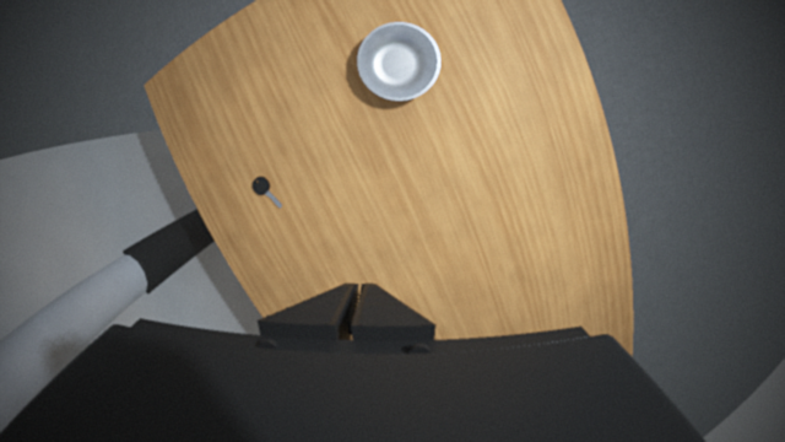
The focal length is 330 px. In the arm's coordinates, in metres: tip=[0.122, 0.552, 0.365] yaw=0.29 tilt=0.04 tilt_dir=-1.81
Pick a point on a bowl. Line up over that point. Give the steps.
Bowl: pixel (399, 60)
Spot straight below the gripper: (382, 171)
Gap right in the picture ≈ 0.019 m
Gap up in the picture ≈ 0.132 m
Picture right, in the arm's axes = (cos(yaw), sin(yaw)) = (cos(0.29), sin(0.29)) = (0.958, 0.286)
Picture up, in the arm's axes = (-sin(yaw), cos(yaw)) = (-0.286, 0.958)
Move = gap right * picture right + gap up * picture up = 0.019 * (0.958, 0.286) + 0.132 * (-0.286, 0.958) = (-0.020, 0.132) m
New position = tip + move = (0.122, 0.552) + (-0.020, 0.132) = (0.102, 0.684) m
Length of the move = sqrt((-0.020)^2 + 0.132^2) = 0.134 m
Lined up before the move (within 0.02 m)? 0.134 >= 0.02, so no
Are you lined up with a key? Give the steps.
Key: pixel (264, 189)
Spot straight below the gripper: (382, 171)
Gap right in the picture ≈ -0.152 m
Gap up in the picture ≈ -0.021 m
Picture right, in the arm's axes = (cos(yaw), sin(yaw)) = (cos(0.29), sin(0.29)) = (0.958, 0.286)
Picture up, in the arm's axes = (-sin(yaw), cos(yaw)) = (-0.286, 0.958)
Move = gap right * picture right + gap up * picture up = -0.152 * (0.958, 0.286) + (-0.021) * (-0.286, 0.958) = (-0.140, -0.064) m
New position = tip + move = (0.122, 0.552) + (-0.140, -0.064) = (-0.018, 0.488) m
Length of the move = sqrt((-0.140)^2 + (-0.064)^2) = 0.154 m
Lined up (within 0.02 m)? 0.154 >= 0.02, so no
